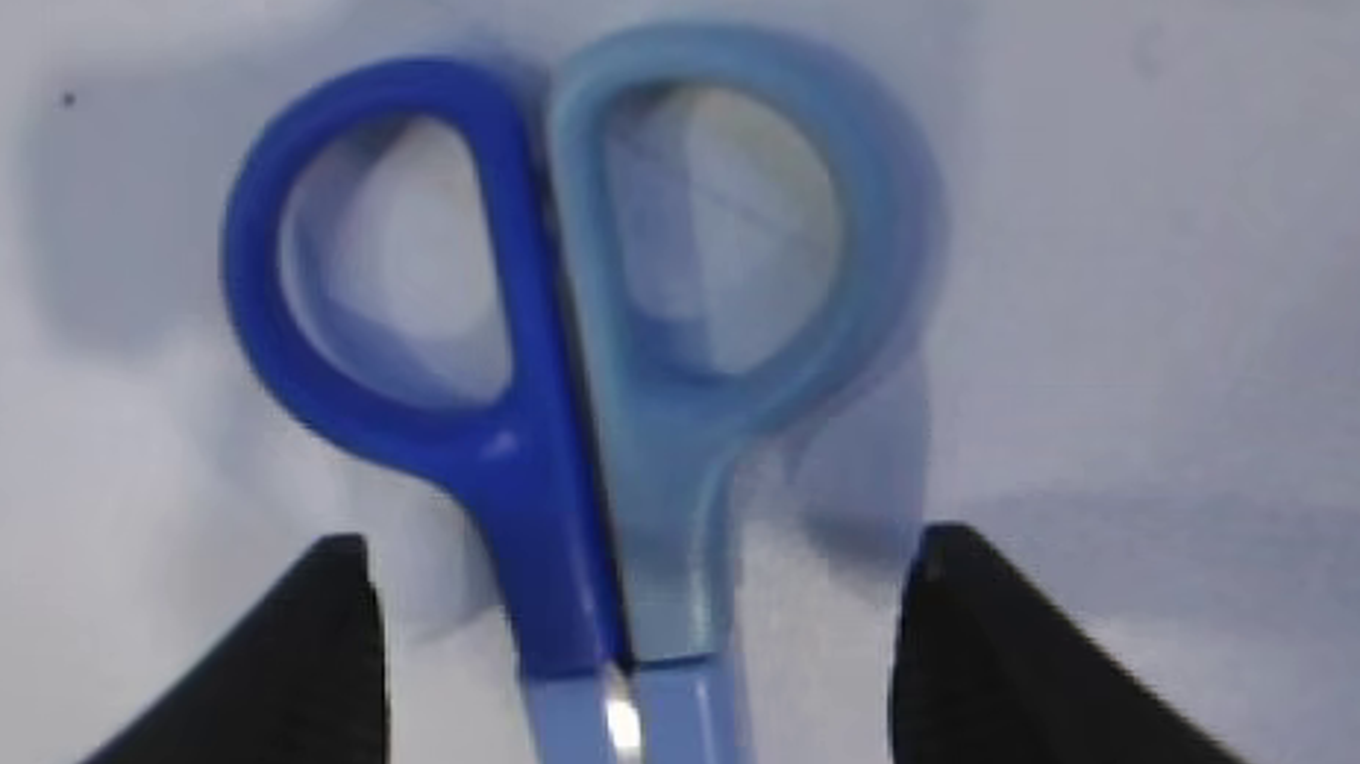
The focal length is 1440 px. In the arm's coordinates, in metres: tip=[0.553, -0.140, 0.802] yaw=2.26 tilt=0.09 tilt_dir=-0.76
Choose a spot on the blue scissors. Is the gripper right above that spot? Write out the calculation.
Blue scissors: at (583, 471)
Spot straight below the gripper: (634, 559)
Error right in the picture ~ -0.004 m
Error up in the picture ~ 0.007 m
Picture right, in the arm's axes = (cos(yaw), sin(yaw)) = (cos(2.26), sin(2.26)) = (-0.636, 0.772)
Picture up, in the arm's axes = (-sin(yaw), cos(yaw)) = (-0.772, -0.636)
Move = error right * picture right + error up * picture up = -0.004 * (-0.636, 0.772) + 0.007 * (-0.772, -0.636) = (-0.003, -0.008) m
New position = tip + move = (0.553, -0.140) + (-0.003, -0.008) = (0.550, -0.148) m
Distance to move = sqrt((-0.003)**2 + (-0.008)**2) = 0.009 m
Lined up (within 0.02 m)? 0.009 < 0.02, so yes
